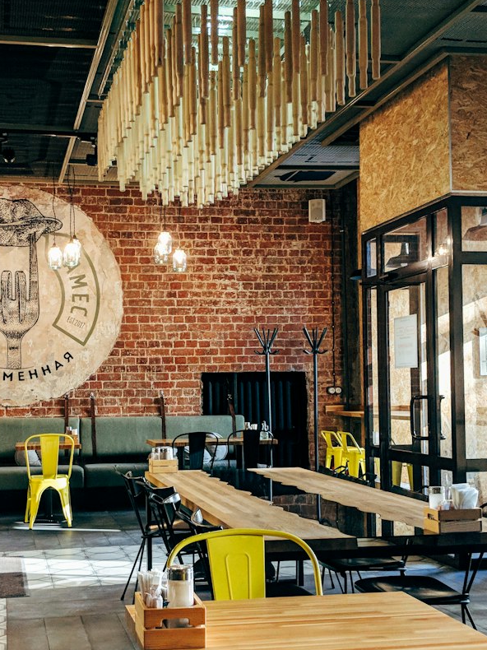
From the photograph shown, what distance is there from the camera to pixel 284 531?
3495mm

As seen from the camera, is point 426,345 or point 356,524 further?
point 426,345

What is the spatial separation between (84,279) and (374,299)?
4.18m

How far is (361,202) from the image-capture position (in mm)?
9056

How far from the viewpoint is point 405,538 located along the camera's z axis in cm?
367

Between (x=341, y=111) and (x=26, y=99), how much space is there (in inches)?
108

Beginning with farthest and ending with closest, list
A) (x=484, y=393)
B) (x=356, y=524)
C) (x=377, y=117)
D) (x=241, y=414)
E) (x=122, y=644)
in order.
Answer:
(x=241, y=414), (x=377, y=117), (x=484, y=393), (x=122, y=644), (x=356, y=524)

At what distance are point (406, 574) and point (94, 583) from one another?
2.89 m

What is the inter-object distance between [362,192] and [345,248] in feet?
10.6

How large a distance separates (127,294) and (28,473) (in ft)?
9.34

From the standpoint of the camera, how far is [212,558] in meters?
3.23

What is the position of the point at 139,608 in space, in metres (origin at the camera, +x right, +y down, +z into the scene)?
(-0.28, 0.76, 2.43)

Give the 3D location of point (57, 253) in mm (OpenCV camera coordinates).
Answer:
(-1977, -753, 9648)

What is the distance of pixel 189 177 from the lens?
238 inches

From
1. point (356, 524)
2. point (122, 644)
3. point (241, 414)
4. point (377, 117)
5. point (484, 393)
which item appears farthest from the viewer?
point (241, 414)

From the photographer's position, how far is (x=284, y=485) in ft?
18.4

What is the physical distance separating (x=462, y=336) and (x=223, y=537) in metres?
4.42

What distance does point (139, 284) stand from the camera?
11.7m

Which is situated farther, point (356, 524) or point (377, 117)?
point (377, 117)

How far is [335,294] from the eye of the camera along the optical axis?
12308 millimetres

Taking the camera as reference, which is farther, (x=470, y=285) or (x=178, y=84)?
(x=470, y=285)

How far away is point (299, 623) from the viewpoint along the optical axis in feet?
8.37

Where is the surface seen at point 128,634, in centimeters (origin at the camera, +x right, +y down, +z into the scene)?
(-66, 179, 519)
